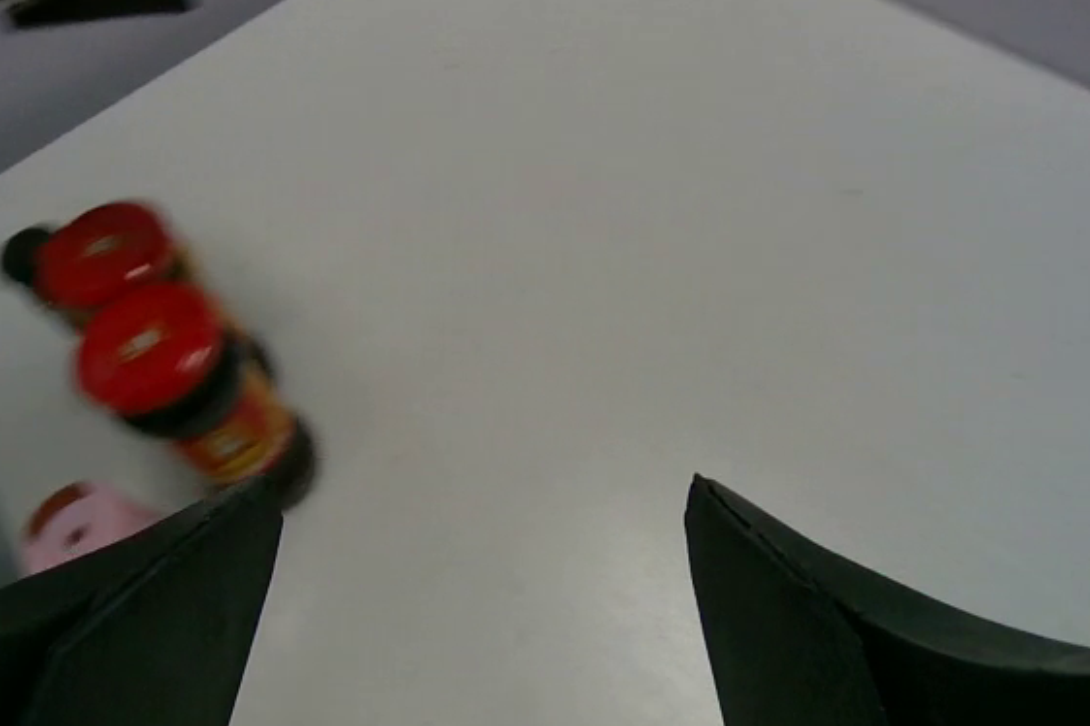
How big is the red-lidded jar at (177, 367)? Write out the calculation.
Physical size ~ 14.3 cm
Endpoints: (99, 311), (315, 467)
Size in pixels = sqrt((315 - 99)**2 + (467 - 311)**2) = 266 px
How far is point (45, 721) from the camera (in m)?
0.076
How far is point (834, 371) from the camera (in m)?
0.418
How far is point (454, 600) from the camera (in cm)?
39.1
